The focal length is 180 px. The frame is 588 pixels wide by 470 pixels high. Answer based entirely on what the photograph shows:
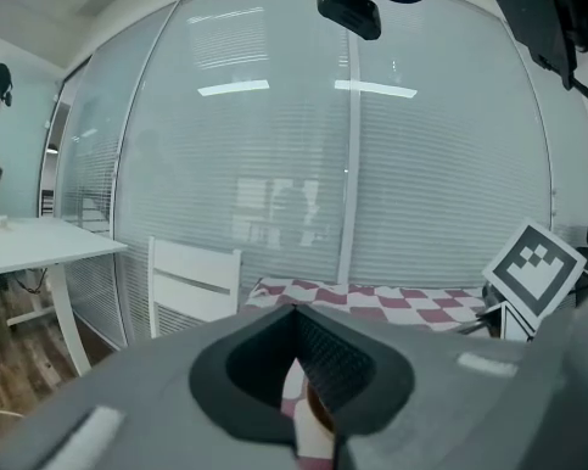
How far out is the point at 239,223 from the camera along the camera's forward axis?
0.605 m

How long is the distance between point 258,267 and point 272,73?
71.1cm

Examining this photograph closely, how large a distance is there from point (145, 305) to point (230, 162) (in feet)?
2.563

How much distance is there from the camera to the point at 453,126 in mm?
469

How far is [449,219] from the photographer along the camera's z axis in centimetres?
51.8

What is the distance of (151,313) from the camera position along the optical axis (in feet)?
1.805

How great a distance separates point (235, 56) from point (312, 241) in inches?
31.85

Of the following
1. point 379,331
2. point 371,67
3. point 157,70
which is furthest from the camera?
point 157,70

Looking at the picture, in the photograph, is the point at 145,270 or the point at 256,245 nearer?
the point at 256,245

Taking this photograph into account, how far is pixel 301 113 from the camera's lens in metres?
0.535

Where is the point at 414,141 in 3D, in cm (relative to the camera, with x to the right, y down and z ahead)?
(40.8, -30.2, 50.3)

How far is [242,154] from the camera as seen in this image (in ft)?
1.890

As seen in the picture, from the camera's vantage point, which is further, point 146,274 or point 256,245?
point 146,274

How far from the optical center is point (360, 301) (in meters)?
0.460

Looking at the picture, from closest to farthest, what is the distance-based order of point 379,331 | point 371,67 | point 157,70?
point 379,331 < point 371,67 < point 157,70

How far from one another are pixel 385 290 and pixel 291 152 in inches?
20.77

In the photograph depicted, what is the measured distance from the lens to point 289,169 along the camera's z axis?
56.5 cm

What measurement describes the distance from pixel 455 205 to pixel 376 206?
298 mm

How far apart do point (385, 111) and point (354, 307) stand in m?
0.617

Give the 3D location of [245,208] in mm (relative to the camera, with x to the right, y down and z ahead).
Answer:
(-163, -86, 597)

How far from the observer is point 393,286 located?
22.00 inches

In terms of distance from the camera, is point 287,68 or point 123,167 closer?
point 287,68

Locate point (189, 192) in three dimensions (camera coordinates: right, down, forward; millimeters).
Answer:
(-392, -151, 617)
